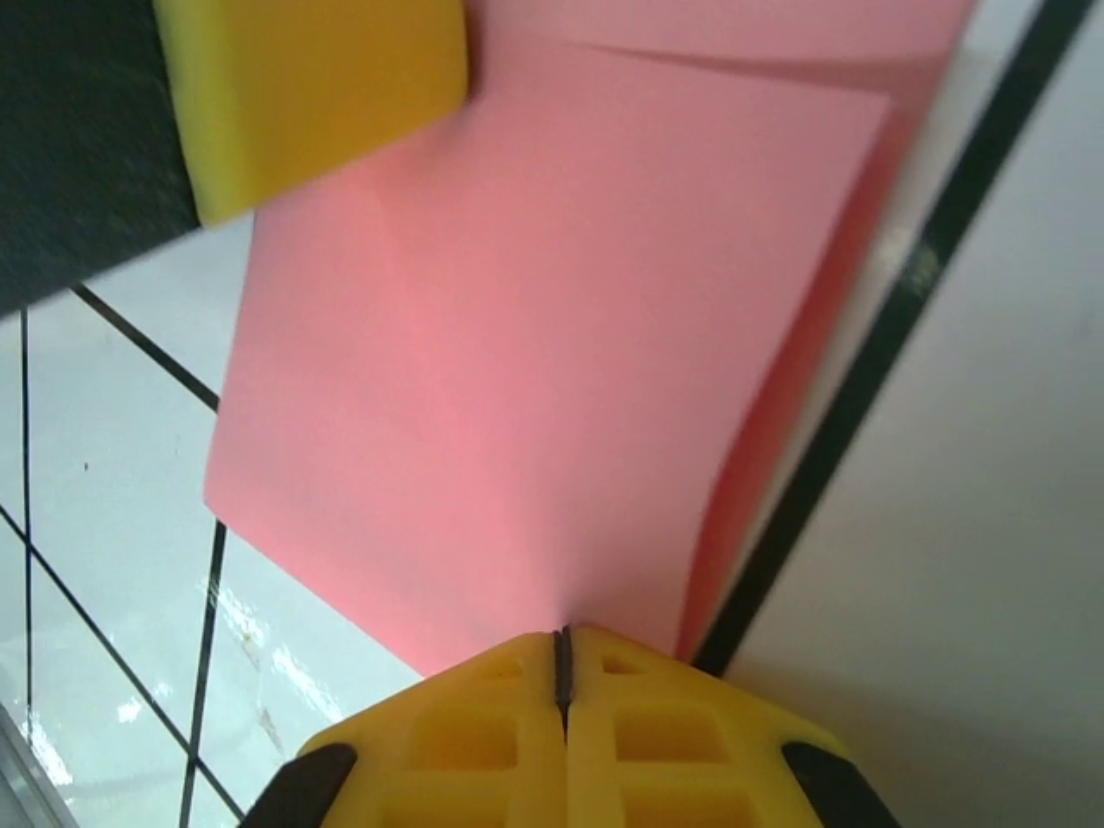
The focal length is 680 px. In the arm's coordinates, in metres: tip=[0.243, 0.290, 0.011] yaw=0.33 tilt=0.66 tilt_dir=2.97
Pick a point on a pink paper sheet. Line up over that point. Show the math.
Pink paper sheet: at (514, 326)
Going straight down, the gripper lands at: (579, 662)
Error right in the image ≈ -0.008 m
Error up in the image ≈ 0.046 m
Image right, in the arm's axes = (cos(yaw), sin(yaw)) = (cos(0.33), sin(0.33)) = (0.946, 0.324)
Image up, in the arm's axes = (-sin(yaw), cos(yaw)) = (-0.324, 0.946)
Move = error right × image right + error up × image up = -0.008 × (0.946, 0.324) + 0.046 × (-0.324, 0.946) = (-0.022, 0.041) m
Target = tip + move = (0.243, 0.290) + (-0.022, 0.041) = (0.221, 0.331) m
Length of the move = √((-0.022)² + 0.041²) = 0.047 m
Lined up before the move (within 0.02 m)? 0.047 ≥ 0.02, so no
